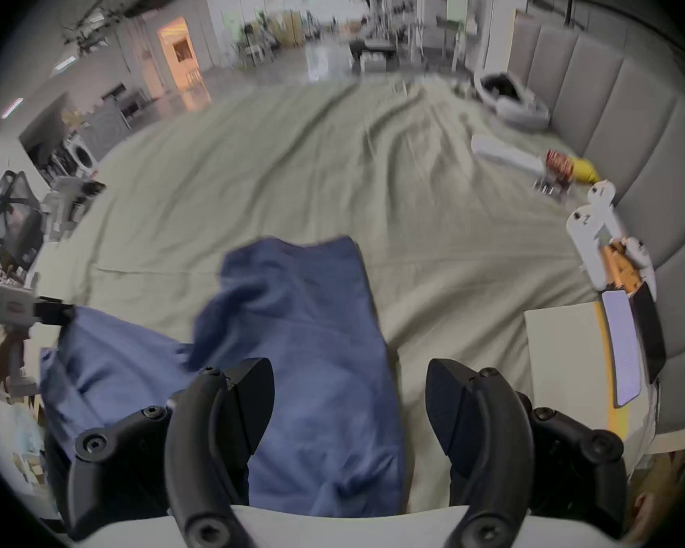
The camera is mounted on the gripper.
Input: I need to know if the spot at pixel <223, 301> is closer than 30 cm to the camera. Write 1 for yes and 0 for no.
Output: 1
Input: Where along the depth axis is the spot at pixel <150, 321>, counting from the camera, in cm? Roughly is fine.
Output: 22 cm
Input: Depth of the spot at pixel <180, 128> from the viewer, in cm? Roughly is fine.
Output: 54 cm
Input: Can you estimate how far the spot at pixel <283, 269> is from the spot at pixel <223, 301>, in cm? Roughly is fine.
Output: 7 cm
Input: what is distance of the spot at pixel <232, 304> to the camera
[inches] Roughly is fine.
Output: 9 in
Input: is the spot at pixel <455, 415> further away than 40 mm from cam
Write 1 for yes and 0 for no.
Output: 1
